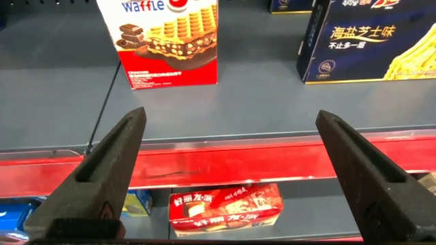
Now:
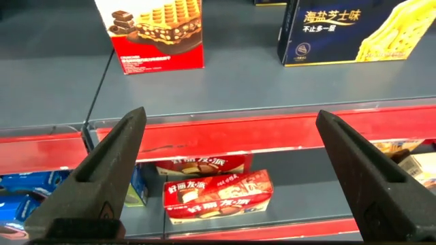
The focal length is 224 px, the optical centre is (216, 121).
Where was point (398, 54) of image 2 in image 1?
[432, 72]
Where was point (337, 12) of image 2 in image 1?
[369, 28]
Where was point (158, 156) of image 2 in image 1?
[167, 183]
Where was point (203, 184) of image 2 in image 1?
[210, 197]
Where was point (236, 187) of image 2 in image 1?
[244, 201]
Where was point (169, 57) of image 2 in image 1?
[181, 72]
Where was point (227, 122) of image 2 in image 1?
[244, 149]
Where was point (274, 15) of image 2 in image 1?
[294, 26]
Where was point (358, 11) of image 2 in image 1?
[393, 28]
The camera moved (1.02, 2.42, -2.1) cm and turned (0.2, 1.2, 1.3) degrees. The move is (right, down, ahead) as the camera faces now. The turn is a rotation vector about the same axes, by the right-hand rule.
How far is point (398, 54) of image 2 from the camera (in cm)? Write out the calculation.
Match in image 1: (432, 72)
Lens distortion: small
Corrected for the turn = (432, 72) rotated by (-0.2, -1.2, -1.3) degrees = (422, 69)
Shift in x = 422 − 398 = 24 px
Pixels from centre = 422 − 216 = 206 px
Depth = (focal length × move right − pixels from centre × move ahead) / shift = (224 × 1.02 − 206 × (-2.1)) / 24 = (228.48 − (-432.6)) / 24 = 661.08 / 24 = 27.5 cm
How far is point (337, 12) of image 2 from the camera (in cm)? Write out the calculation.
Match in image 1: (369, 28)
Lens distortion: small
Corrected for the turn = (369, 28) rotated by (-0.2, -1.2, -1.3) degrees = (360, 27)
Shift in x = 360 − 337 = 23 px
Pixels from centre = 360 − 216 = 144 px
Depth = (focal length × move right − pixels from centre × move ahead) / shift = (224 × 1.02 − 144 × (-2.1)) / 23 = (228.48 − (-302.4)) / 23 = 530.88 / 23 = 23.1 cm
